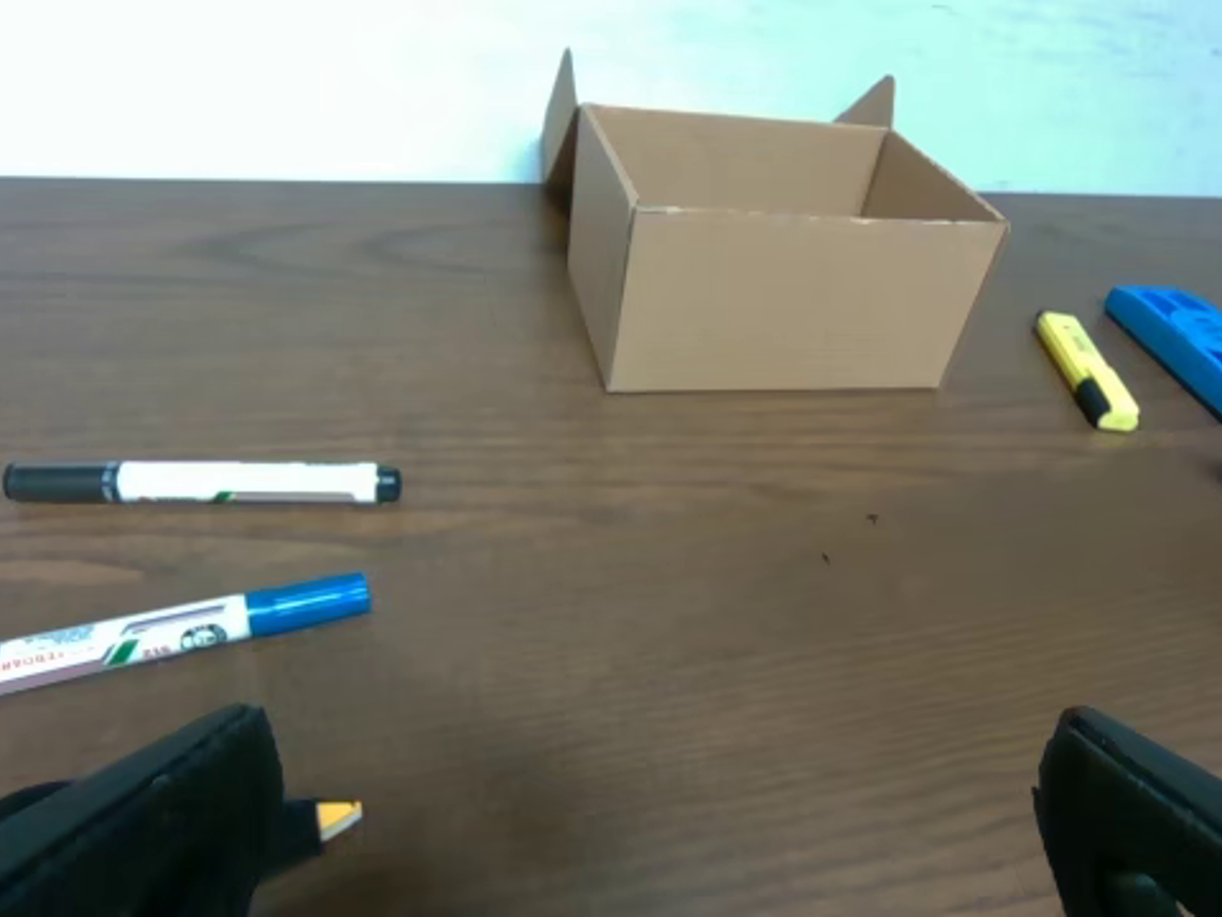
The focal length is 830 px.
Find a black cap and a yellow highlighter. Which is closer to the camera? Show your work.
Black cap: at (77, 482), depth ≈ 30.4 cm
Yellow highlighter: at (1108, 406), depth ≈ 45.0 cm
Depths: 30.4 < 45.0
Closer: black cap
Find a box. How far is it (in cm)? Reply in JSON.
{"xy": [785, 245], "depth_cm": 37.7}
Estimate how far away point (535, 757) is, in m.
0.26
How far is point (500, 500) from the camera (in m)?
0.35
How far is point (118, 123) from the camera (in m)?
0.51
